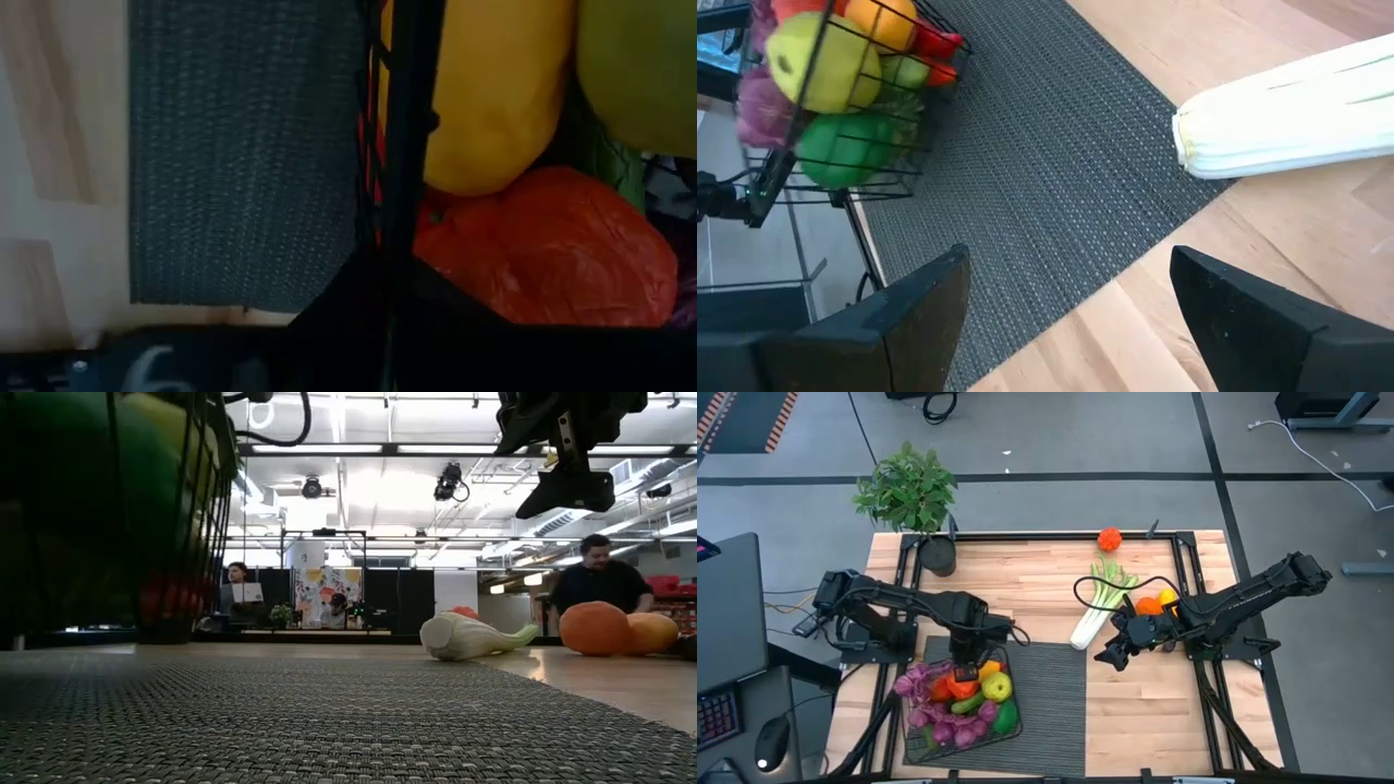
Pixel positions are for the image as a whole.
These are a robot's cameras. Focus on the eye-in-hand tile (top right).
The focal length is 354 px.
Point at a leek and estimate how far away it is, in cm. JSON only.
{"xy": [1286, 114], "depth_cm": 17.9}
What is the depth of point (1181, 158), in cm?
21.0
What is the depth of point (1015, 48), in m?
0.352
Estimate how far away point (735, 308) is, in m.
1.931
